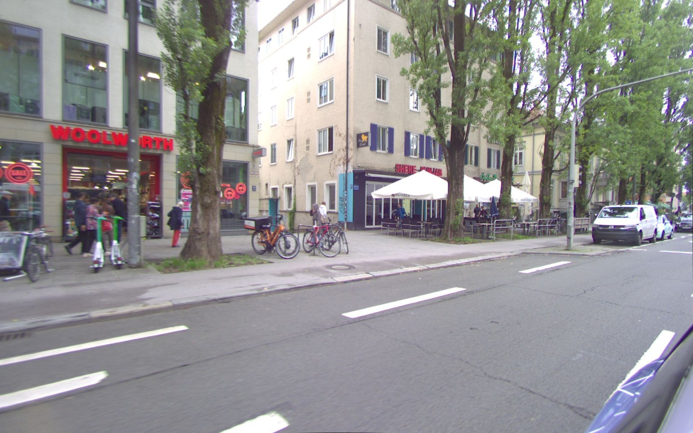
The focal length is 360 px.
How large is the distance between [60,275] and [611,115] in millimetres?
27091

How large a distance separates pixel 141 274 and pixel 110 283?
2.83 ft

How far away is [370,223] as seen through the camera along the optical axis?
23683 millimetres

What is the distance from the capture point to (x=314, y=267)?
9115 mm

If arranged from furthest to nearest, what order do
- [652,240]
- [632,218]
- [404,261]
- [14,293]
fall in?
1. [652,240]
2. [632,218]
3. [404,261]
4. [14,293]

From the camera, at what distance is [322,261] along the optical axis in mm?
9916

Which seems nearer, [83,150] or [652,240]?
[83,150]

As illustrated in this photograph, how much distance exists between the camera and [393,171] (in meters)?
22.1

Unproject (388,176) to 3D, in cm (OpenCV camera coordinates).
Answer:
(291, -211, 2226)

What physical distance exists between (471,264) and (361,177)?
39.5ft

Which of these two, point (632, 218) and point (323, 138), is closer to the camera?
point (632, 218)

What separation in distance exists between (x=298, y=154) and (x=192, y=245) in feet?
58.0

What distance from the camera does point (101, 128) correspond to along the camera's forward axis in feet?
44.7

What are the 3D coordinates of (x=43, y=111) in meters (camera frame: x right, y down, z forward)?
(-10.52, -3.41, 12.61)

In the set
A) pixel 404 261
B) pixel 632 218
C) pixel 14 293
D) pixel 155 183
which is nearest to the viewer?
pixel 14 293

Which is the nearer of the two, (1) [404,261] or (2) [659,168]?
(1) [404,261]

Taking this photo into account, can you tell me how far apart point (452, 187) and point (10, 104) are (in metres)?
17.3

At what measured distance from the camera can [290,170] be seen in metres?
27.4

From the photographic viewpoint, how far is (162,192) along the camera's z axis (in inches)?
590

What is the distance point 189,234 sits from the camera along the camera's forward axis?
946 cm

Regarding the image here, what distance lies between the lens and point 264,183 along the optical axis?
30.9m

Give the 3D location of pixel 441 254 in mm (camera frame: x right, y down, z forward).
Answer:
(3364, 1358, 12073)

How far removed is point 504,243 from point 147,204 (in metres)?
15.4
